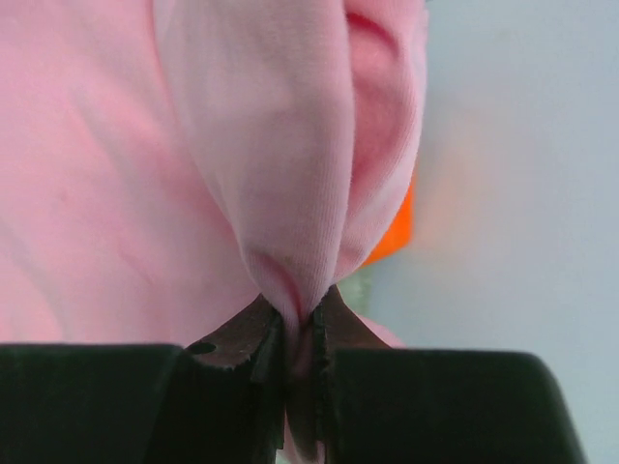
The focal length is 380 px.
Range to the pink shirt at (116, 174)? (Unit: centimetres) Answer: 17.7 cm
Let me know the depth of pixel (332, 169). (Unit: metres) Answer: 0.105 m
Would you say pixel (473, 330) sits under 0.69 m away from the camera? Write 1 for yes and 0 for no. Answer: 1
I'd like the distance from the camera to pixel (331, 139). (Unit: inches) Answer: 4.1 in
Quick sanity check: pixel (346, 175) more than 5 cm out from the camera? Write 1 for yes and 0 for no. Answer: 1
